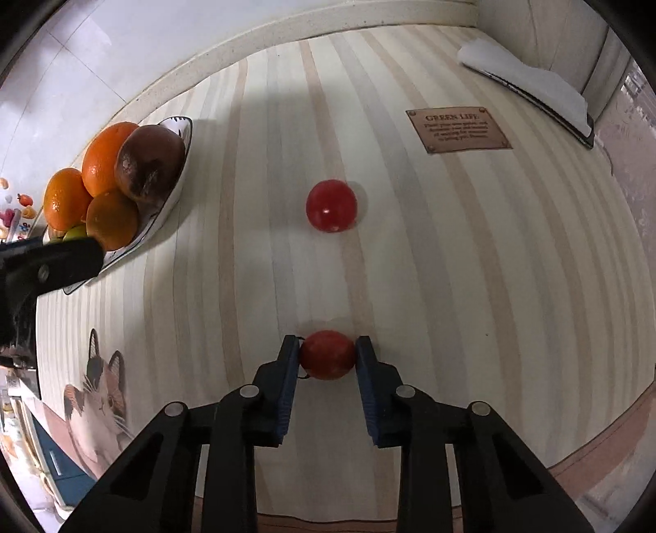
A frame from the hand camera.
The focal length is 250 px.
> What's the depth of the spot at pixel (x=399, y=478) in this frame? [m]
around 0.108 m
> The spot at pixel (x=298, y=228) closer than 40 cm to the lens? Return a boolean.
true
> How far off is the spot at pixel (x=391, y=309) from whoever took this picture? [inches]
around 5.2 in
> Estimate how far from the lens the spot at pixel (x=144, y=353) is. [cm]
around 16.5 cm
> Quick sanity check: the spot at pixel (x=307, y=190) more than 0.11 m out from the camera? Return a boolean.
true
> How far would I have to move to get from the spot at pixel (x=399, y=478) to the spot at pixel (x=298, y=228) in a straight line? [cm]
around 16.4 cm
